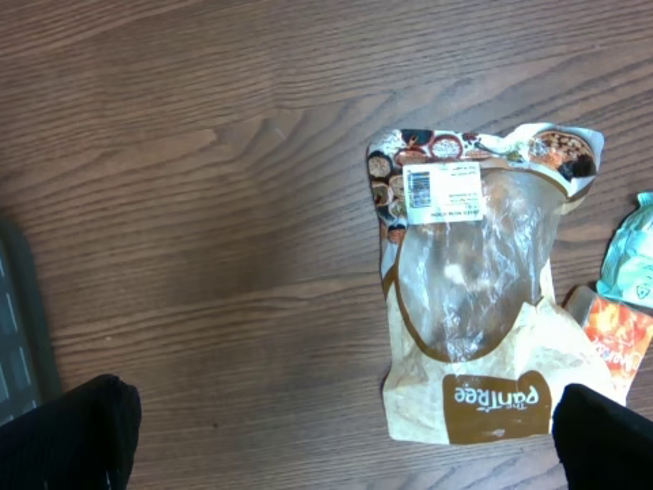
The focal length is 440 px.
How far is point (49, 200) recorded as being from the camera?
0.33m

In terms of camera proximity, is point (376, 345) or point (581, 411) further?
point (376, 345)

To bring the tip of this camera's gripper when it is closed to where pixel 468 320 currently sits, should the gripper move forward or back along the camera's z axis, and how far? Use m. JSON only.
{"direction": "forward", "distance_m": 0.193}

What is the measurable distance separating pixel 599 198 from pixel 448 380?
0.17 metres

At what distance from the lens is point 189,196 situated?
0.33 m

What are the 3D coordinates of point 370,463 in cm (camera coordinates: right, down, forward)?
(3.4, 16.6, 33.3)

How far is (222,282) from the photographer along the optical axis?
0.33 metres

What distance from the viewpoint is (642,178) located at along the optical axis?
30.6 centimetres

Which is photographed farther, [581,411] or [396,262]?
[396,262]

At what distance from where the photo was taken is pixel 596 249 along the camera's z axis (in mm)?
311

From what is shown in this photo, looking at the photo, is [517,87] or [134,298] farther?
[134,298]

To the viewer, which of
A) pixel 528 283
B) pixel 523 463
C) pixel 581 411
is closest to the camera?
pixel 581 411

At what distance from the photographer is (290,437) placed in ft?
1.10

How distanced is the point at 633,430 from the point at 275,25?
31.8 cm

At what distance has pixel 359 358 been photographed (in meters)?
0.33

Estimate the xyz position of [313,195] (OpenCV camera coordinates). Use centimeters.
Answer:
(-0.9, -3.6, 32.0)

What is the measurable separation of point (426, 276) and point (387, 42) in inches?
6.55

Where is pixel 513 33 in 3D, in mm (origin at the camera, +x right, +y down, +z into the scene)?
(131, -148, 304)

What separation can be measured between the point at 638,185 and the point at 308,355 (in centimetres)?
26.9

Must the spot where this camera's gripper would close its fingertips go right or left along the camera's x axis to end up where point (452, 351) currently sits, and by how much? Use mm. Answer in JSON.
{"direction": "right", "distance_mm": 81}

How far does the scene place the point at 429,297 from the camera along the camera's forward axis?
0.30 metres

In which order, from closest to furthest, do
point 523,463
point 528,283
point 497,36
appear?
1. point 528,283
2. point 497,36
3. point 523,463

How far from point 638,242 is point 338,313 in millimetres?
212

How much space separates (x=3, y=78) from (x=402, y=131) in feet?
0.96

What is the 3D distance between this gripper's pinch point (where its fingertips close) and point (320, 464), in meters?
0.28

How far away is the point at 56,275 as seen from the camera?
33.6 cm

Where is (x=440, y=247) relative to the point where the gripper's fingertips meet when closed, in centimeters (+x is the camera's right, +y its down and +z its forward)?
(7.3, -3.3, 19.4)
